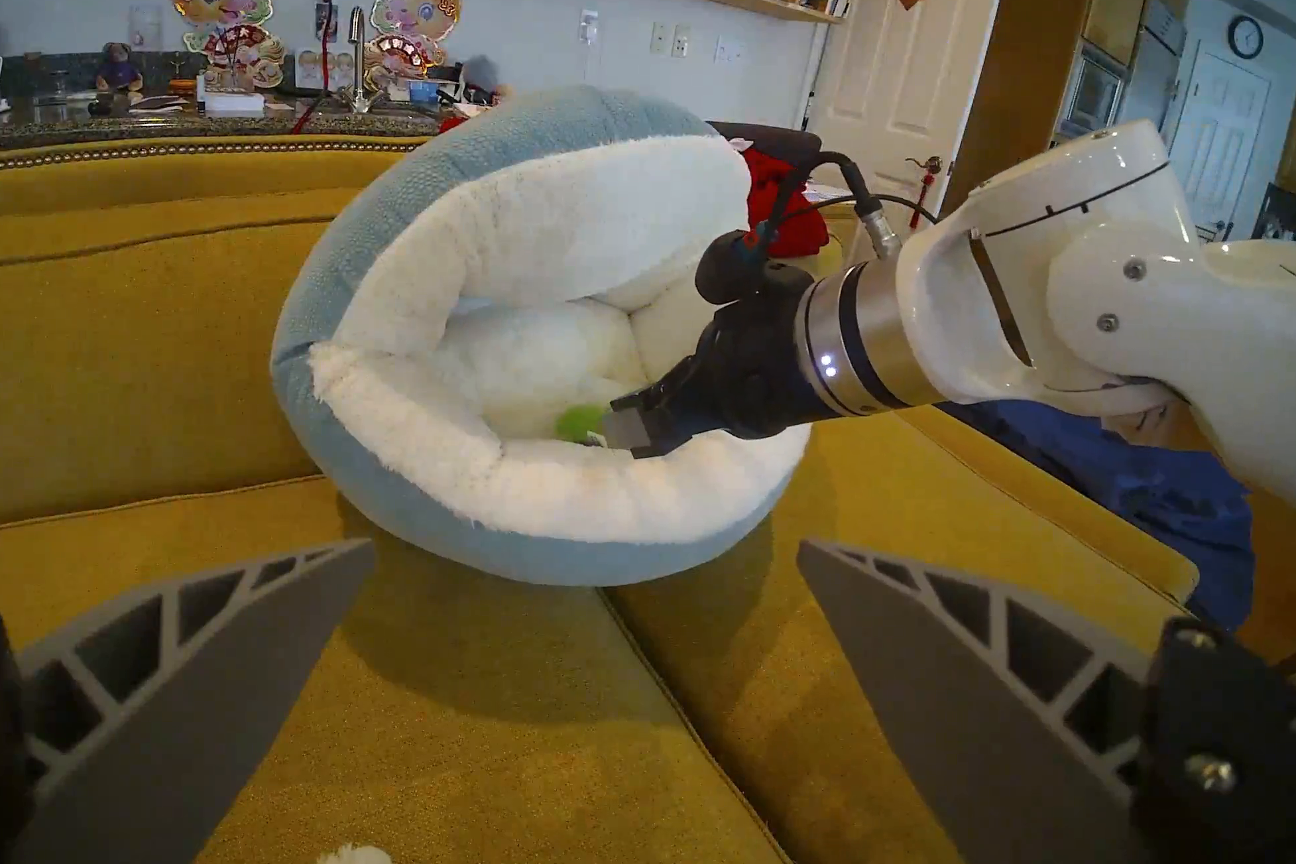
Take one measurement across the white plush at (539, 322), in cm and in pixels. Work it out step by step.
True size ≈ 24.0 cm
Edges: (504, 168), (590, 541)
Size in the image = √((590 - 504)² + (541 - 168)²) = 383 px
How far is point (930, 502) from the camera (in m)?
0.695
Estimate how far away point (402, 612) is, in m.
0.459
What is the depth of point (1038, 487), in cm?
84.7
